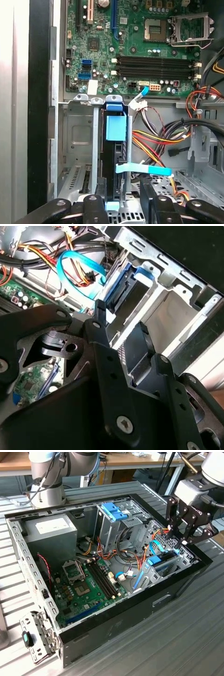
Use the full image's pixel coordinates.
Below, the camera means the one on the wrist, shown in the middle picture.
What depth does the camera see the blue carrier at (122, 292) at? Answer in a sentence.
Looking through the camera, the blue carrier at (122, 292) is about 19.1 cm away.
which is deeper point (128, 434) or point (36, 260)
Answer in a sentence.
Between point (128, 434) and point (36, 260), the greater distance from the camera belongs to point (36, 260).
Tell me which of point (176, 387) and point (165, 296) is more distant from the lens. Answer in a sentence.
Of point (176, 387) and point (165, 296), the one farther from the camera is point (165, 296).
